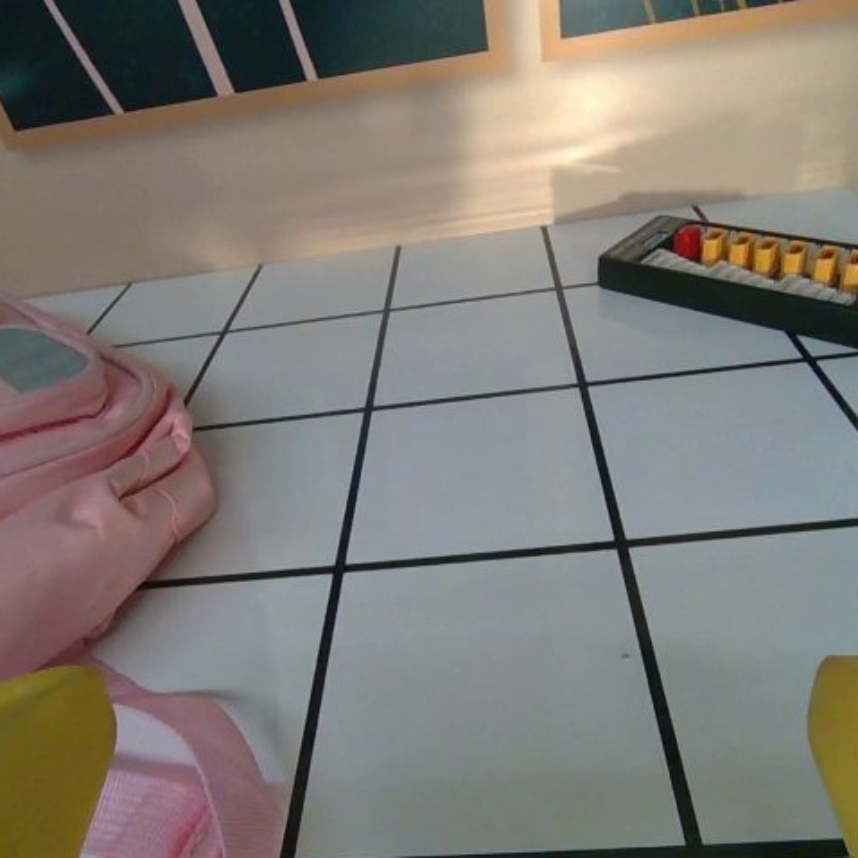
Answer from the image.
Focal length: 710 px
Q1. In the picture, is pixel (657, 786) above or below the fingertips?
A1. below

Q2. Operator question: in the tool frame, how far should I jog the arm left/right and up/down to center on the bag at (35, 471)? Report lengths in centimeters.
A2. left 13.6 cm, then down 4.1 cm

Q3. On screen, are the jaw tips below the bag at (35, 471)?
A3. yes

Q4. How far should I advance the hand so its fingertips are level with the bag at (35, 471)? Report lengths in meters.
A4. 0.134 m

